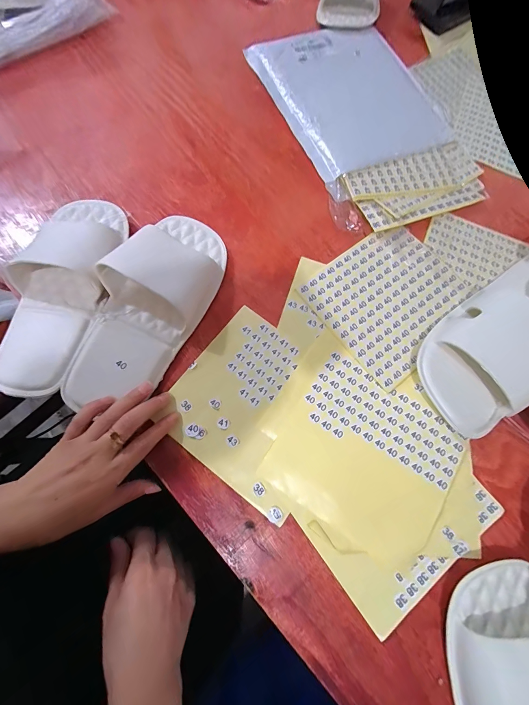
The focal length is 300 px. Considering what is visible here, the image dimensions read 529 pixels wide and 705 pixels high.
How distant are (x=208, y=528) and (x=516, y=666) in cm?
26.4

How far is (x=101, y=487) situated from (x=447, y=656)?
330 millimetres

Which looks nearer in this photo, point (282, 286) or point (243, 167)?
point (282, 286)

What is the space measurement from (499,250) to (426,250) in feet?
0.321

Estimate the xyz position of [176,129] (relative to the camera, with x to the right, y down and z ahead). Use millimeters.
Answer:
(-120, -305, 415)

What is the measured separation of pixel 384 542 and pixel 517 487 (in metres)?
0.151

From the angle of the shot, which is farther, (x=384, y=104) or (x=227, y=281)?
(x=384, y=104)

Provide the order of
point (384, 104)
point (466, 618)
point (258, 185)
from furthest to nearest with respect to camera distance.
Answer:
point (384, 104) → point (258, 185) → point (466, 618)

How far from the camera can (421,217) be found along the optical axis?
388 millimetres

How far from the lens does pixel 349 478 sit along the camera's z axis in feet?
0.991

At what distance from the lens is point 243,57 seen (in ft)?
1.496

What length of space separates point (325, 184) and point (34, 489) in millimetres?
445

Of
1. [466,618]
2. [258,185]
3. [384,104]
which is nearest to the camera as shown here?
[466,618]

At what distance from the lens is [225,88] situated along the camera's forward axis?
0.446 m

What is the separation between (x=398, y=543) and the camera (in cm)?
28.9

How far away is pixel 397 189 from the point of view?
39.4 cm

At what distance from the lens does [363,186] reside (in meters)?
0.389

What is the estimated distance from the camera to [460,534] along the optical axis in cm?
29.1

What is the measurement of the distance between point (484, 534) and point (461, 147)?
492 mm

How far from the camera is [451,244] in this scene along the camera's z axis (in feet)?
1.270

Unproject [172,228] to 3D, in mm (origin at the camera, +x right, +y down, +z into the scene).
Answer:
(-110, -148, 362)

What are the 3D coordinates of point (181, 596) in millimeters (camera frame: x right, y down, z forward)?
(-74, 216, 268)
